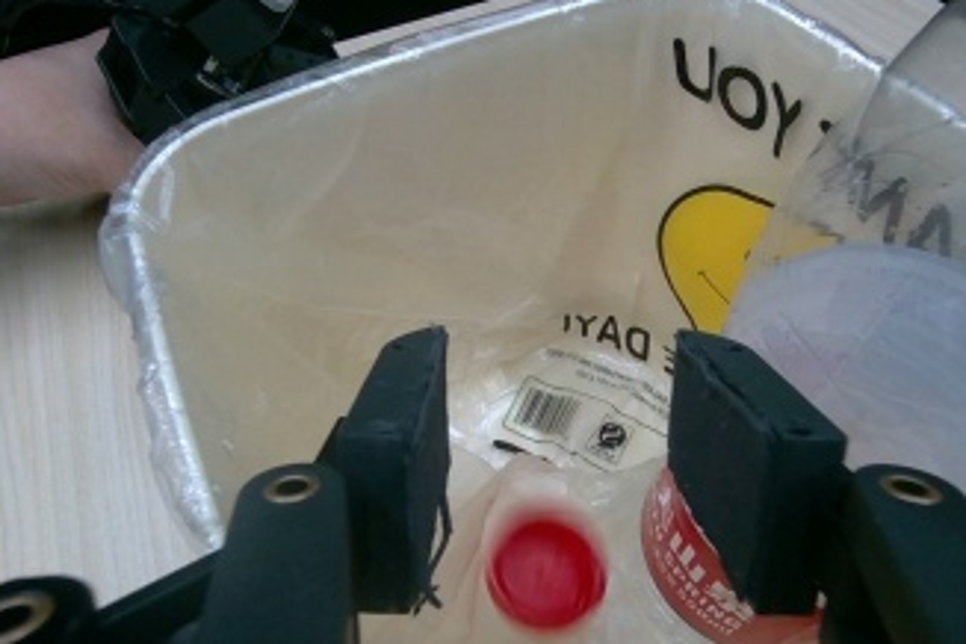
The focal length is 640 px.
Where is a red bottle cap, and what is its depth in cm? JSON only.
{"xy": [545, 565], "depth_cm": 21.0}
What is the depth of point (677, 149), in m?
0.20
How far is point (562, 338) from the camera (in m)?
0.26
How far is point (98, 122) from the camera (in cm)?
24.8
